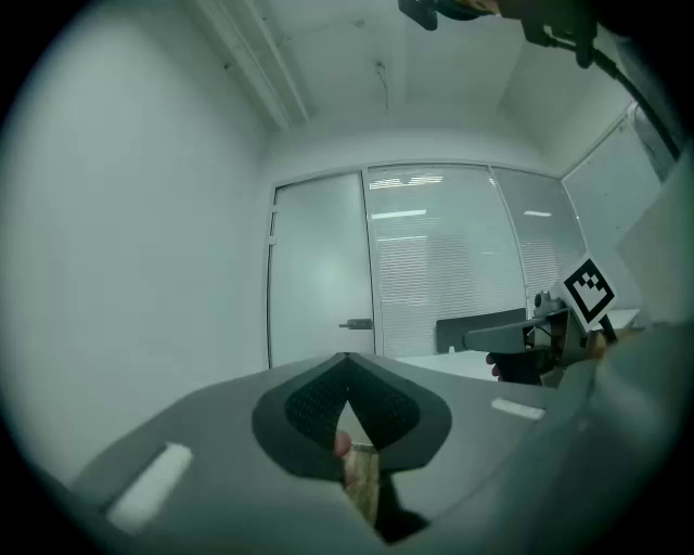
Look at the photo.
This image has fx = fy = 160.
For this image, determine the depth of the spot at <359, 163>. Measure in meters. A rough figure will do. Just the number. 1.27
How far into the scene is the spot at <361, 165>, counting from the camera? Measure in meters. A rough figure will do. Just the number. 1.26
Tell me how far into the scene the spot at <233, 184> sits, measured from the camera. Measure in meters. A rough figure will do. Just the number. 1.14
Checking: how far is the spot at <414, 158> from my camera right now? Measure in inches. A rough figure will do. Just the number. 46
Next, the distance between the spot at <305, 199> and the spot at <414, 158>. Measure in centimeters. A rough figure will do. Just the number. 103
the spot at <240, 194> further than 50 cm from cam Yep.
